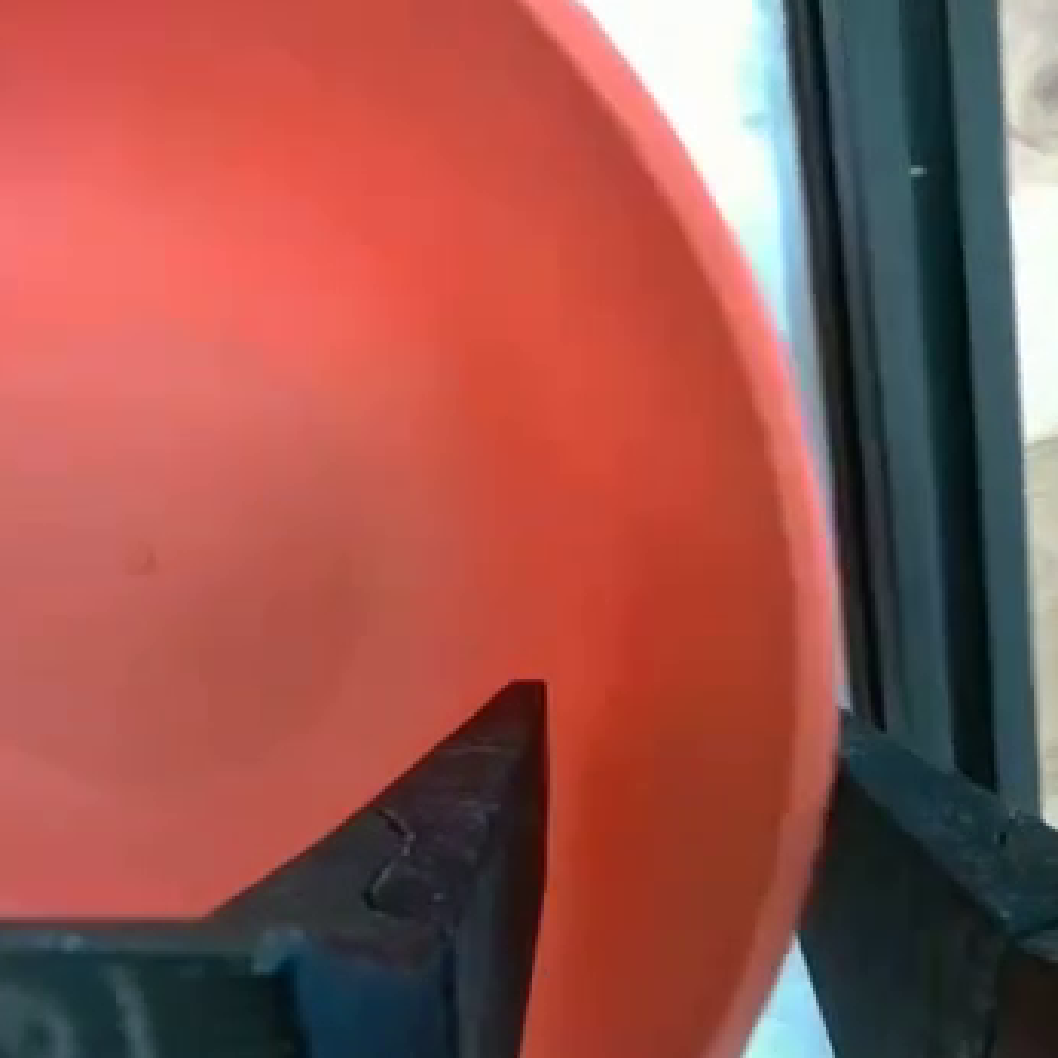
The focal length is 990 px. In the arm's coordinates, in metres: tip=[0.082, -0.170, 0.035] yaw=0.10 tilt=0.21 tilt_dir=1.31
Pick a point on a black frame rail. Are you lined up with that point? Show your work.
Black frame rail: at (924, 368)
Going straight down, the gripper lands at: (664, 719)
Error right in the picture: about 0.049 m
Error up in the picture: about 0.039 m
Picture right, in the arm's axes = (cos(yaw), sin(yaw)) = (cos(0.10), sin(0.10)) = (0.995, 0.100)
Picture up, in the arm's axes = (-sin(yaw), cos(yaw)) = (-0.100, 0.995)
Move = error right * picture right + error up * picture up = 0.049 * (0.995, 0.100) + 0.039 * (-0.100, 0.995) = (0.045, 0.044) m
New position = tip + move = (0.082, -0.170) + (0.045, 0.044) = (0.127, -0.126) m
Length of the move = sqrt(0.045^2 + 0.044^2) = 0.063 m
Lined up (within 0.02 m)? 0.063 >= 0.02, so no
